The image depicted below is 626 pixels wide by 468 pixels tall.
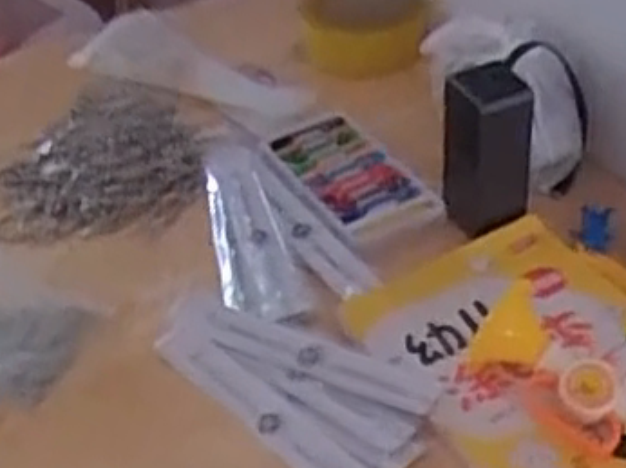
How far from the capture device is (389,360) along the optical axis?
2.626 ft

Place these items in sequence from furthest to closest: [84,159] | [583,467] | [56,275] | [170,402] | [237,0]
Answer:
[237,0] → [84,159] → [56,275] → [170,402] → [583,467]

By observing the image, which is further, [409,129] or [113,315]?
[409,129]

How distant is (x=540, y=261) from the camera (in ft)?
2.802

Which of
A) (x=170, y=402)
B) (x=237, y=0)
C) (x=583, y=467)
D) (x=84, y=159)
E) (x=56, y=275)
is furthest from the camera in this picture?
(x=237, y=0)

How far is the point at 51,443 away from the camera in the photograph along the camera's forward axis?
30.53 inches

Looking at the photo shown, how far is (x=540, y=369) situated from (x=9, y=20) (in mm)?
891

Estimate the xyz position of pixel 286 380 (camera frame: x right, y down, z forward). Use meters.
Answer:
(-0.017, 0.096, 0.794)

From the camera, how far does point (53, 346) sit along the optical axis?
840 millimetres

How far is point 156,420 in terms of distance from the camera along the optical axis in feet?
2.592

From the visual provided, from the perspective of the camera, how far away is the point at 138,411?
0.794m

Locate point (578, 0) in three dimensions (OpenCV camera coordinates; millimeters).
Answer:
(246, -217, 1094)

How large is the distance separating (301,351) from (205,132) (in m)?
0.292

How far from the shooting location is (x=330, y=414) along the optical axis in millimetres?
773

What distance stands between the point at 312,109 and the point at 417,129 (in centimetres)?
10.2

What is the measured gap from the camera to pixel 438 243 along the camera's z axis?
0.909 meters

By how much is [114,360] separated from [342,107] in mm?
306

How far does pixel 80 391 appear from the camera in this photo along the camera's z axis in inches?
31.83

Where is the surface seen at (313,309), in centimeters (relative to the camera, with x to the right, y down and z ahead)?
(0.1, 5.3, 84.5)

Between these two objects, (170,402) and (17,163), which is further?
(17,163)

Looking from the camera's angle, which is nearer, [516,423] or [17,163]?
[516,423]

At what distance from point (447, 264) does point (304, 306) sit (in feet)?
0.345

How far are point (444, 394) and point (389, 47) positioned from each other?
388mm
